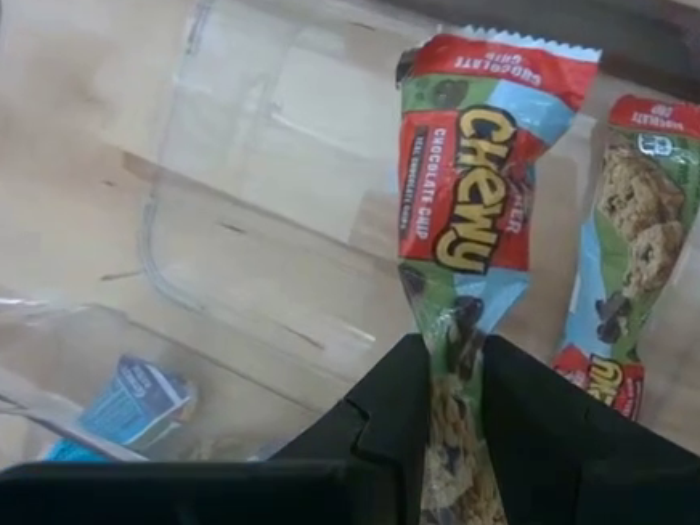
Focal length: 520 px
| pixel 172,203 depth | 238 mm |
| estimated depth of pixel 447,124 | 105 mm |
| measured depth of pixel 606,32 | 169 mm |
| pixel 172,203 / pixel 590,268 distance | 175 mm |
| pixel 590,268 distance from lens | 164 mm |
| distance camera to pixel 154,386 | 226 mm |
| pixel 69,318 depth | 266 mm |
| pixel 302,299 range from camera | 224 mm |
